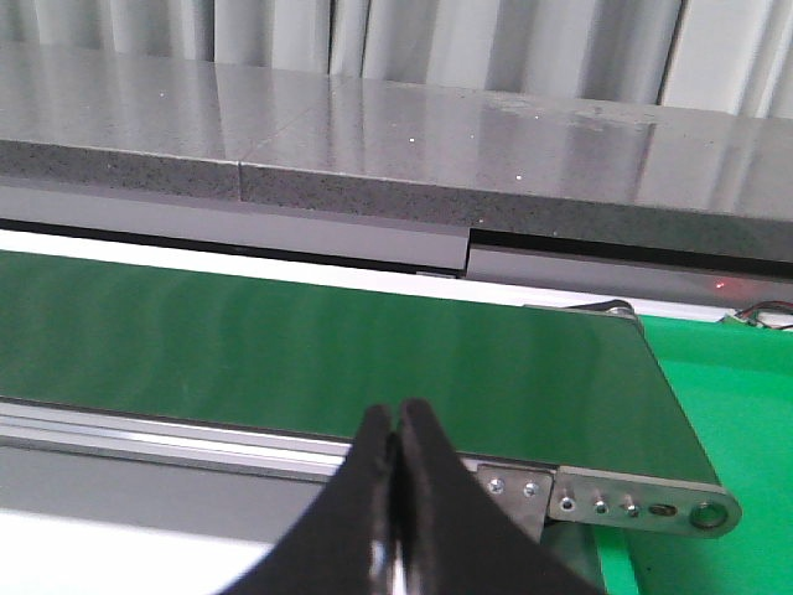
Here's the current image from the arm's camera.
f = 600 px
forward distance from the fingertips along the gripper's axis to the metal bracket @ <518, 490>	129 millimetres.
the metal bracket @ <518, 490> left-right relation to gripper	Right.
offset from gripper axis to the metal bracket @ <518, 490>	Right by 55 millimetres and down by 115 millimetres.
